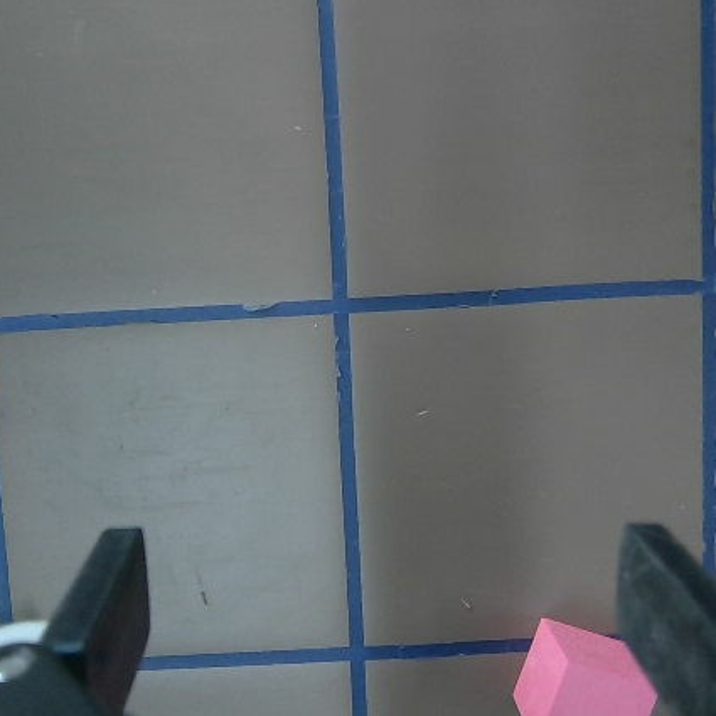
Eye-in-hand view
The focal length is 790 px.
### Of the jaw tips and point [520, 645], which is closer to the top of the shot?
The jaw tips.

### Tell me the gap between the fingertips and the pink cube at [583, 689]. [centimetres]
Roughly 37 cm.

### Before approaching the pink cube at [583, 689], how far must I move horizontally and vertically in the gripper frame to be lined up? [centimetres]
13 cm right / 22 cm down.

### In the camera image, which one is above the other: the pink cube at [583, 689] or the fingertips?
The fingertips.

